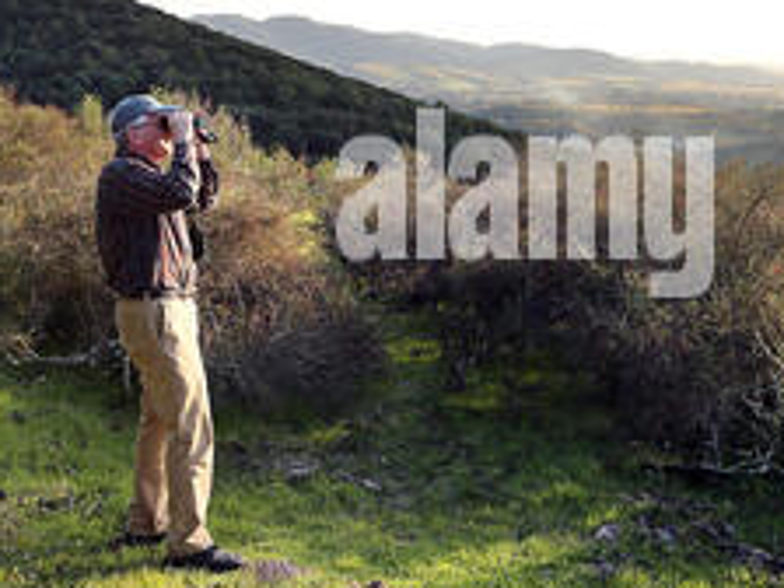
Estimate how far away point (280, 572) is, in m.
4.95
